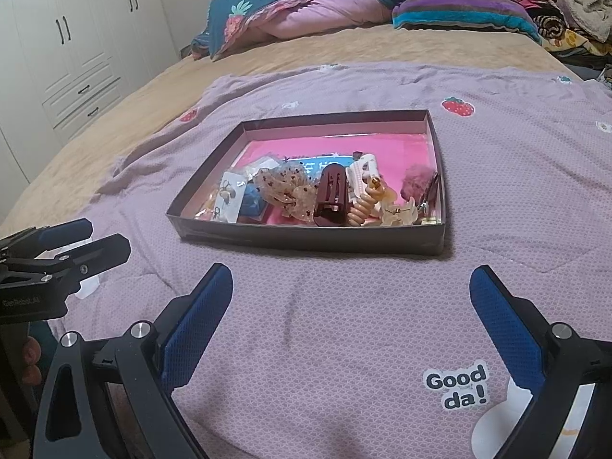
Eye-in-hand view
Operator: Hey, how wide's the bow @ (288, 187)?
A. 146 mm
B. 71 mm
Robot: B
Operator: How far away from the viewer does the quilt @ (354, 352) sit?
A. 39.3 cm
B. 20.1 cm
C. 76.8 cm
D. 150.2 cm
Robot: B
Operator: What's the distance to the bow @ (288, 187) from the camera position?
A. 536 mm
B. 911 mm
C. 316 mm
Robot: C
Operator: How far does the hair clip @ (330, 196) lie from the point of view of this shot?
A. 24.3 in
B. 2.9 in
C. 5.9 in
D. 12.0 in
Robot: D
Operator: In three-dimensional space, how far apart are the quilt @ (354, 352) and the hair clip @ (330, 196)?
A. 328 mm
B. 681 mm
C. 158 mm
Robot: C
